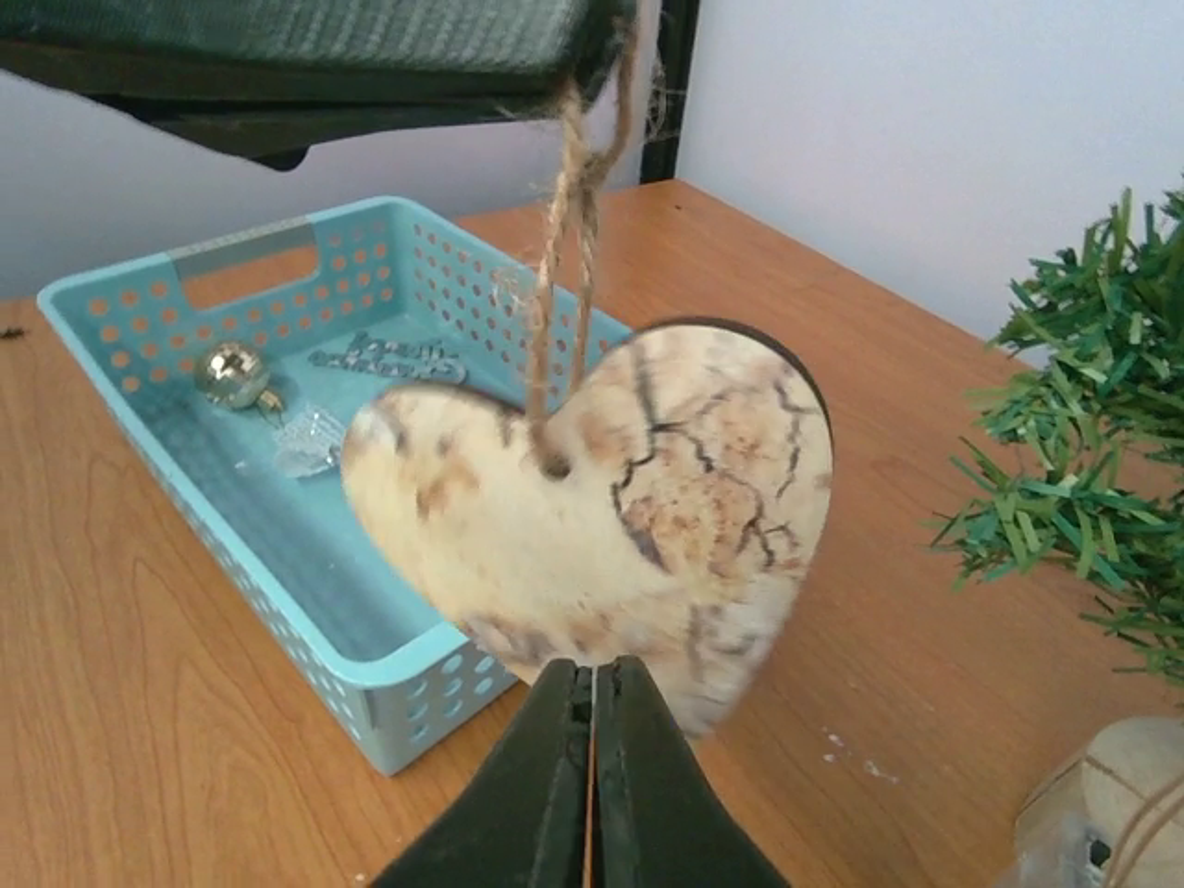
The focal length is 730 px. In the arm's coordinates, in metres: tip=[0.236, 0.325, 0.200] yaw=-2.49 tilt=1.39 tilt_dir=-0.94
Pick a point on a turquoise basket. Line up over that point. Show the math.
Turquoise basket: at (393, 272)
Where the gripper would land: (602, 687)
Error right in the picture ≈ -0.126 m
Error up in the picture ≈ 0.387 m
Picture right, in the arm's axes = (cos(yaw), sin(yaw)) = (cos(-2.49), sin(-2.49)) = (-0.795, -0.606)
Picture up, in the arm's axes = (-sin(yaw), cos(yaw)) = (0.606, -0.795)
Move = error right × picture right + error up × picture up = -0.126 × (-0.795, -0.606) + 0.387 × (0.606, -0.795) = (0.335, -0.231) m
Target = tip + move = (0.236, 0.325) + (0.335, -0.231) = (0.571, 0.094) m
Distance to move = √(0.335² + (-0.231)²) = 0.407 m
Lined up to begin with (within 0.02 m)? 0.407 ≥ 0.02, so no
